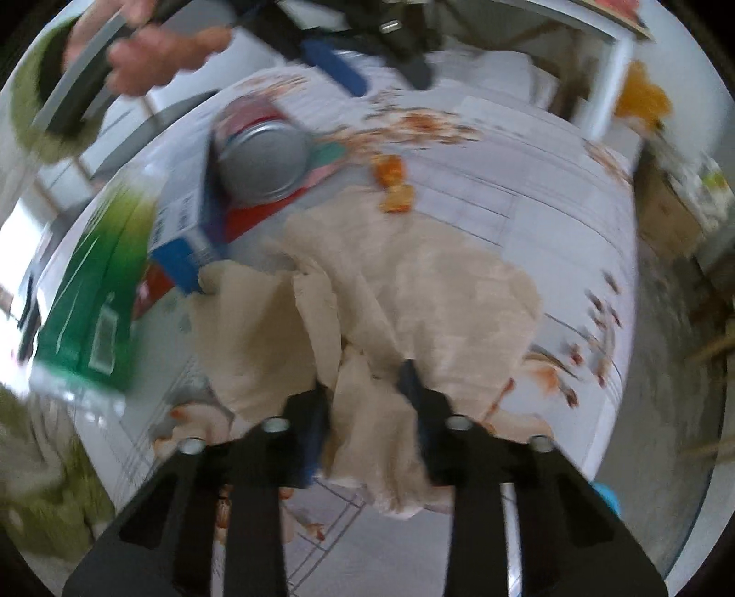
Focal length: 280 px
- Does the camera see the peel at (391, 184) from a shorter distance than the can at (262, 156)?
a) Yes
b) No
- b
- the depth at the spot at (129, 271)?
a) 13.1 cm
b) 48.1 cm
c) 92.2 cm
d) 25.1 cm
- a
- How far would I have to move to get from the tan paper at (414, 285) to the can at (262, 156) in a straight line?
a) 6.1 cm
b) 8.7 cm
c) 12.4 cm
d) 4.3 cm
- c
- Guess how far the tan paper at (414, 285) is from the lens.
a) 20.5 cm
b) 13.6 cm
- b
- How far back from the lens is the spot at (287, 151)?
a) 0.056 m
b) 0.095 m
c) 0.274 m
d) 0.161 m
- d
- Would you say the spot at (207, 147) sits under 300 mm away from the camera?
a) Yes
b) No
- a
